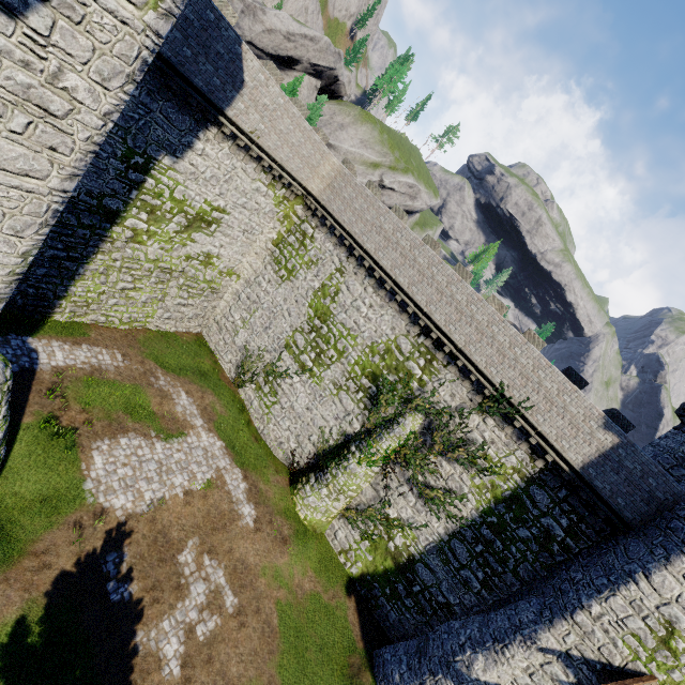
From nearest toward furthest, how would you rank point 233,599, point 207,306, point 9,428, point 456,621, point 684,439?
point 9,428 → point 233,599 → point 456,621 → point 684,439 → point 207,306

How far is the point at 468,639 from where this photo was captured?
50.0 feet

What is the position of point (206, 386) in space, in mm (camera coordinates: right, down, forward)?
(-8766, 2853, 22000)

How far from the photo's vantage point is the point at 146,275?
64.3 feet

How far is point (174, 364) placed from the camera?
2141cm

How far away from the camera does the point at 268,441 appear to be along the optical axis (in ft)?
76.5

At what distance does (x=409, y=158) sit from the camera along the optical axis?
207ft

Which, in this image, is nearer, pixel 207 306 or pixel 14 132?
pixel 14 132

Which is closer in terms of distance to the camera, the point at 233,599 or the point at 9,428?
the point at 9,428

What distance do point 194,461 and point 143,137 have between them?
15338 mm

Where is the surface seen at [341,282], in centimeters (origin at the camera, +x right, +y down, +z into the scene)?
(-3, -384, 2177)

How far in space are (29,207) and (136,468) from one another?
1211 centimetres

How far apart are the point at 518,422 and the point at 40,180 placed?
1916cm

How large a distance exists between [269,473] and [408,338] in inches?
459

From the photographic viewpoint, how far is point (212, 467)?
60.1ft

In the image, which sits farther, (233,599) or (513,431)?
(513,431)

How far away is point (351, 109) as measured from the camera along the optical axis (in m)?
57.2

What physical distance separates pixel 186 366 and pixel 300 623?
15469 millimetres

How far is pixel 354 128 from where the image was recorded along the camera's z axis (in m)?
57.1

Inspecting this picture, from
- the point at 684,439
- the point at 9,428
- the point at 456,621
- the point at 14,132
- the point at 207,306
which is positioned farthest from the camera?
the point at 207,306

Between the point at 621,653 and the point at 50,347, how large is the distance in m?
26.7

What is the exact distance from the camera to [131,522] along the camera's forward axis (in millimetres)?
13742

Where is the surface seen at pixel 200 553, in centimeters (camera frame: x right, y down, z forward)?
(-630, 938, 1520)
